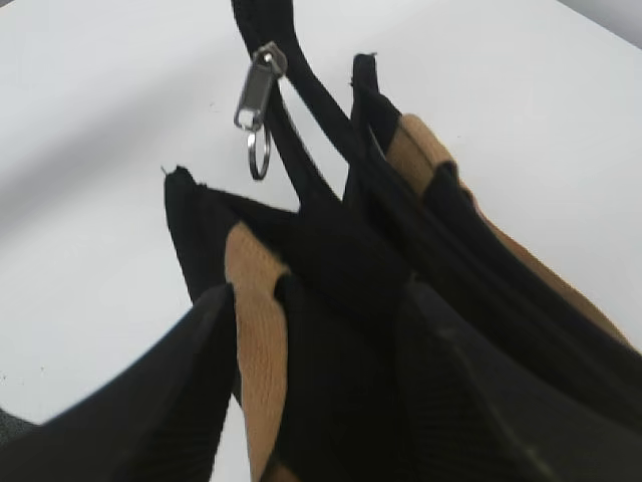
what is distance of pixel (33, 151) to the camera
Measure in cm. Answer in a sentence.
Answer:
I'd estimate 44.1 centimeters.
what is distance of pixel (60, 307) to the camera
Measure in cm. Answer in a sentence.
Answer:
I'd estimate 37.1 centimeters.
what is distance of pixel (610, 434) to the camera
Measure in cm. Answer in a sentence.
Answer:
I'd estimate 6.3 centimeters.
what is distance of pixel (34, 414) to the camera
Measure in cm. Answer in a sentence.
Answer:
I'd estimate 33.9 centimeters.
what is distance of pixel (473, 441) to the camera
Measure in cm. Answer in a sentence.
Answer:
I'd estimate 7.3 centimeters.
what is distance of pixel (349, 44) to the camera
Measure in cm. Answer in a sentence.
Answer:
I'd estimate 46.1 centimeters.
